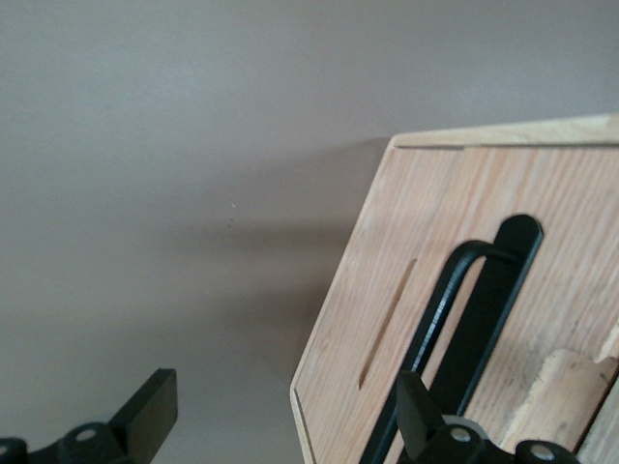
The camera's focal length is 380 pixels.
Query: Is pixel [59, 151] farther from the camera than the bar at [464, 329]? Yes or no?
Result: Yes.
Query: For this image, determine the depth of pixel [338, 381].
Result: It's about 35.5 cm away.
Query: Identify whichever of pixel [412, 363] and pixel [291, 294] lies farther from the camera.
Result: Pixel [291, 294], I'd say.
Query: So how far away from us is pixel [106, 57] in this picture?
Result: The camera is 34.8 cm from pixel [106, 57].
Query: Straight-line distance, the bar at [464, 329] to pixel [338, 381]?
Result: ~18.4 cm
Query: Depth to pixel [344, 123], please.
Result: Close to 41.2 cm.
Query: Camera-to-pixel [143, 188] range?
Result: I'd estimate 38.1 cm.
